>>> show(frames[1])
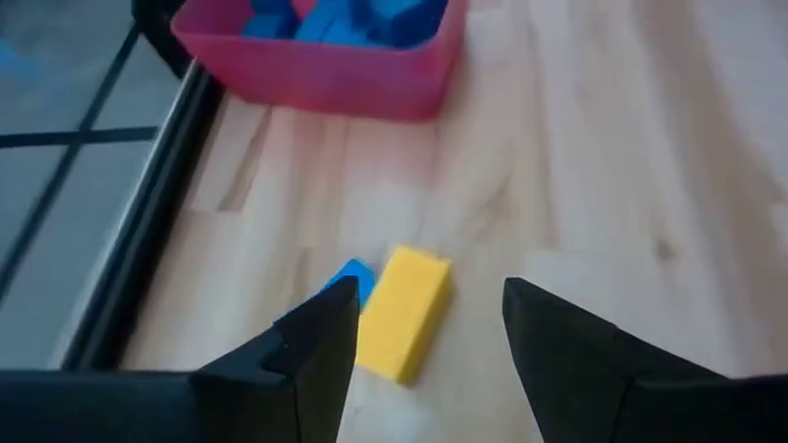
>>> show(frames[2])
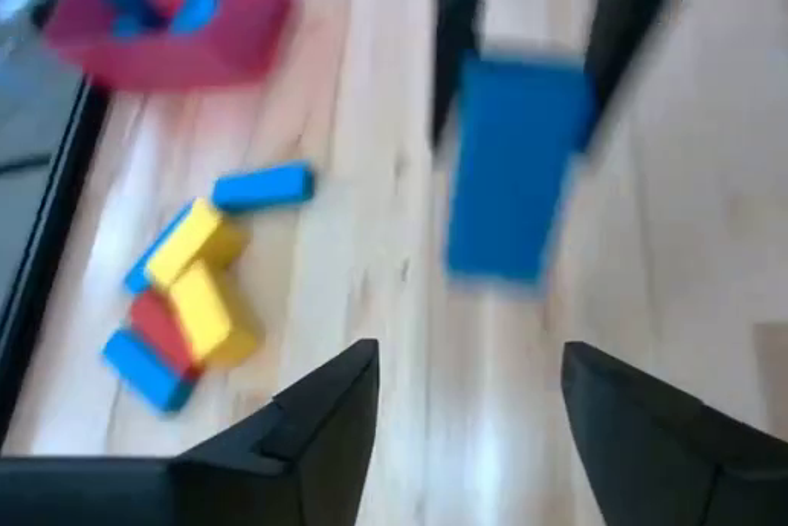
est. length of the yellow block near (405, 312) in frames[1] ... 6.3 cm.
